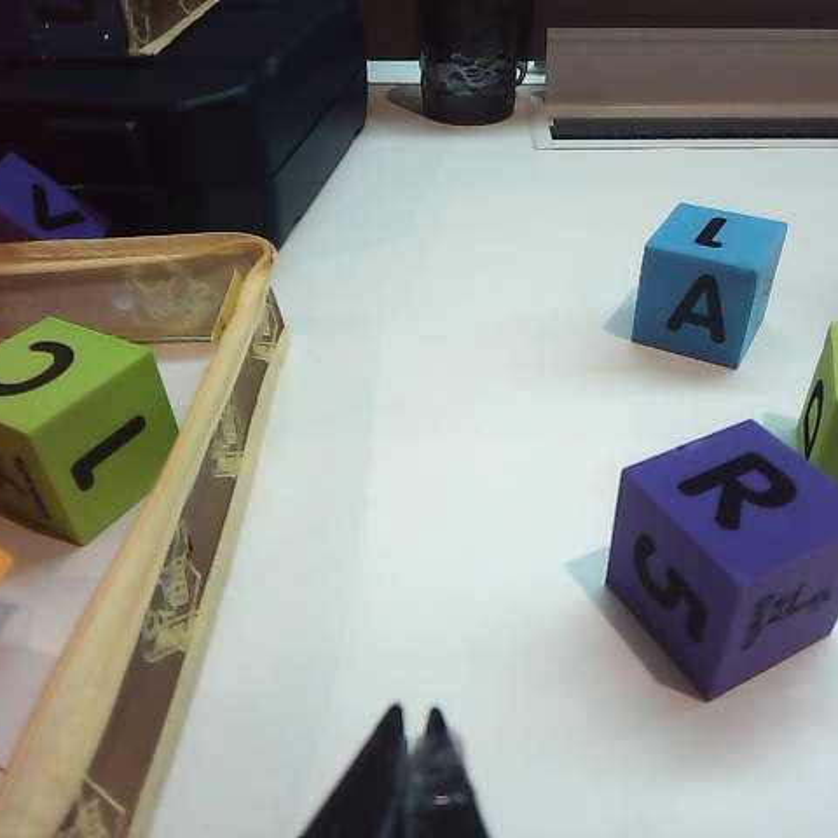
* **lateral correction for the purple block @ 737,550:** right
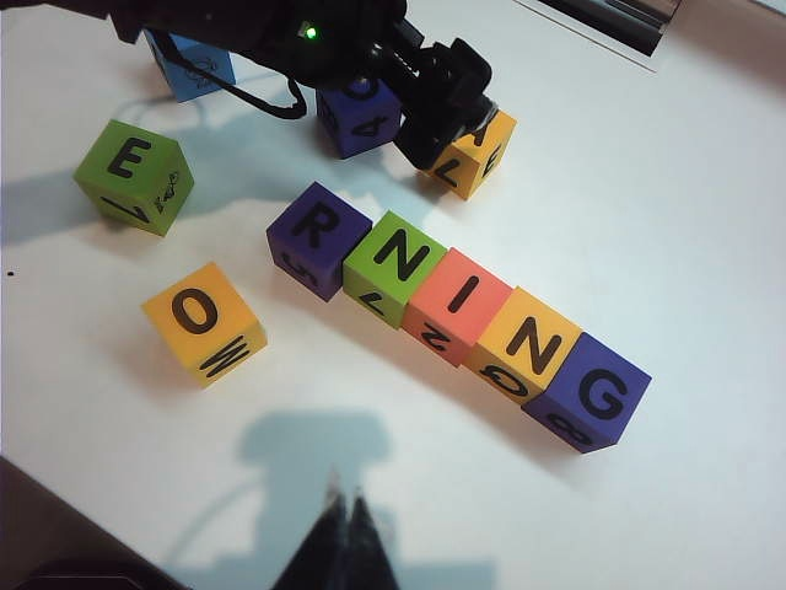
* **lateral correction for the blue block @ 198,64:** left
